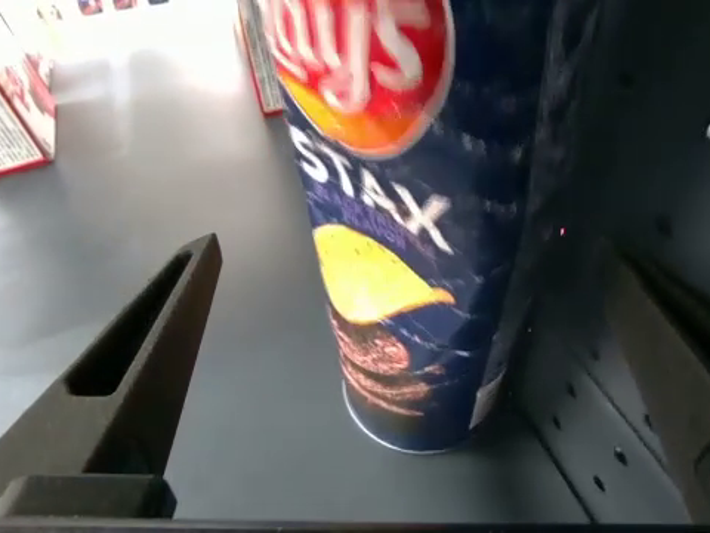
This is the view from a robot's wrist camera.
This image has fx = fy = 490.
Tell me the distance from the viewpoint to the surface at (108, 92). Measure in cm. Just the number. 43
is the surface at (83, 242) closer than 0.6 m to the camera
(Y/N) Y
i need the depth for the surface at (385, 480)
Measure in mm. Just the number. 194
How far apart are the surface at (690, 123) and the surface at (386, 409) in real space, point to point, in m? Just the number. 0.13
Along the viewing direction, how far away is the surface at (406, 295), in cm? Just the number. 13
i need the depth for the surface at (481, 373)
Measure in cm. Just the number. 15
